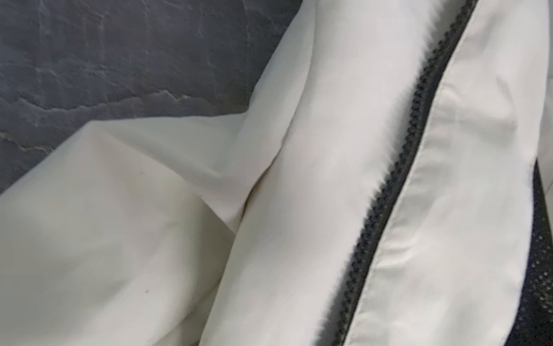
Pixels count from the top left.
> From the camera, how far is pixel (446, 114) (cm)?
16.3cm
> Is pixel (69, 192) nearer the camera than pixel (386, 276) is?
yes
> I'd like the distance from the camera to pixel (121, 142). (Unit: cm)
11.9cm
> Camera-to-pixel (537, 69) range (cm)?
19.0cm
> depth of pixel (1, 12)
(Unit: cm)
12.9cm
> I want to know how far pixel (306, 192) is from the camera. (Unit: cm)
13.4cm
